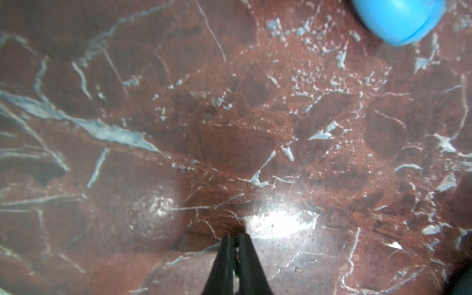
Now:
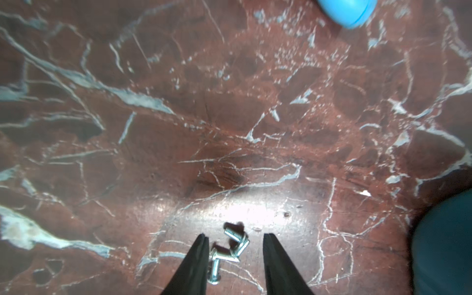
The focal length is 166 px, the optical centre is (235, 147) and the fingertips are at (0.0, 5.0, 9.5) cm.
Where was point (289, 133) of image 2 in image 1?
[305, 175]
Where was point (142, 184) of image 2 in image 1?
[118, 235]
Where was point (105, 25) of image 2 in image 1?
[66, 37]
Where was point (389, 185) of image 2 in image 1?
[425, 236]
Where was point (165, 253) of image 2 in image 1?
out of view
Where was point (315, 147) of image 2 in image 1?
[337, 192]
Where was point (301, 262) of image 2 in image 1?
out of view
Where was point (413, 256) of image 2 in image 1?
out of view
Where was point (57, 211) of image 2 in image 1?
[12, 267]
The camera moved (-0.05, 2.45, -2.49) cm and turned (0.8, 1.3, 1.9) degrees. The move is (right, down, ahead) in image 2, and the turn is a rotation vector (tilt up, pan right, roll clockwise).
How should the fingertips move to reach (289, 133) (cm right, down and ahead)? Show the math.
In image 1: (305, 175)
Lens distortion: small
Corrected for the turn = (305, 175) rotated by (-0.8, -1.3, -1.9) degrees = (302, 175)
Parallax in y = 175 - 133 = 42 px
Pixels from centre = 175 - 147 = 28 px
Depth = (focal length × move down - pixels from centre × move ahead) / parallax = (166 × 2.45 - 28 × (-2.49)) / 42 = (406.7 - (-69.72)) / 42 = 476.42 / 42 = 11.3 cm
Right of the camera = (x - centre x) × depth / focal length = (289 - 235) × 11.3 / 166 = 3.7 cm
Down from the camera = (y - centre y) × depth / focal length = (133 - 147) × 11.3 / 166 = -1.0 cm
From the fingertips = (right, down, depth) - fingertips = (3.7, -1.0, 11.3) - (0.0, 5.0, 9.5) = (3.7, -6.0, 1.8) cm
Would closing now pinch that exact spot? no
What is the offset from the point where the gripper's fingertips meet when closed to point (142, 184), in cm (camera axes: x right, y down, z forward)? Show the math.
In image 1: (118, 235)
Lens distortion: small
Corrected for the turn = (118, 235) rotated by (-0.8, -1.3, -1.9) degrees = (114, 243)
Parallax in y = 243 - 184 = 59 px
Pixels from centre = 243 - 147 = 96 px
Depth = (focal length × move down - pixels from centre × move ahead) / parallax = (166 × 2.45 - 96 × (-2.49)) / 59 = (406.7 - (-239.04)) / 59 = 645.74 / 59 = 10.9 cm
Right of the camera = (x - centre x) × depth / focal length = (142 - 235) × 10.9 / 166 = -6.1 cm
Down from the camera = (y - centre y) × depth / focal length = (184 - 147) × 10.9 / 166 = 2.4 cm
From the fingertips = (right, down, depth) - fingertips = (-6.1, 2.4, 10.9) - (0.0, 5.0, 9.5) = (-6.1, -2.6, 1.4) cm
Would closing now pinch that exact spot? no
